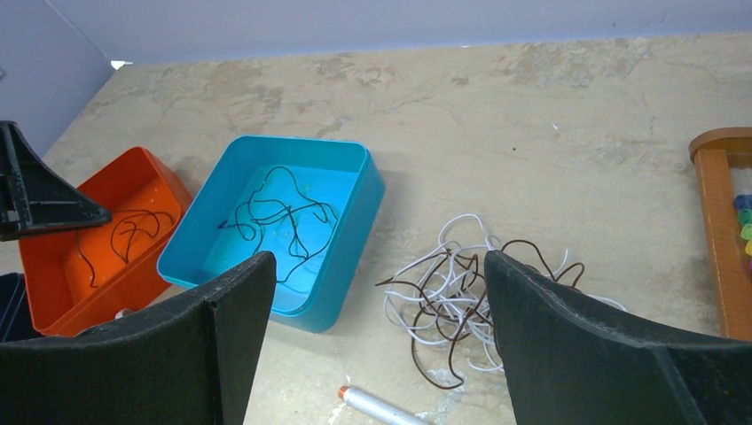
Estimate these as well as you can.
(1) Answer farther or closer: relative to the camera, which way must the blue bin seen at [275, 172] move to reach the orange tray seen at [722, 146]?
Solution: Closer.
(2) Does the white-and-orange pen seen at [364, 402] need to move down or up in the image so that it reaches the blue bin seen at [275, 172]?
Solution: Up.
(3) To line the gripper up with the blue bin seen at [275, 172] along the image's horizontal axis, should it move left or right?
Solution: Left.
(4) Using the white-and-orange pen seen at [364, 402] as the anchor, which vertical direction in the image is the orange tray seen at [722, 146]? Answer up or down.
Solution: Up.
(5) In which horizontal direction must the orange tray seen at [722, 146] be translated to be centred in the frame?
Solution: Left.
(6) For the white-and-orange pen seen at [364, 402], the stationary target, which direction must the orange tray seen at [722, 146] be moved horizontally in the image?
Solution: Left.
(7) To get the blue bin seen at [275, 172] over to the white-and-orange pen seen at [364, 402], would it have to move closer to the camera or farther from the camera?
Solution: Closer.
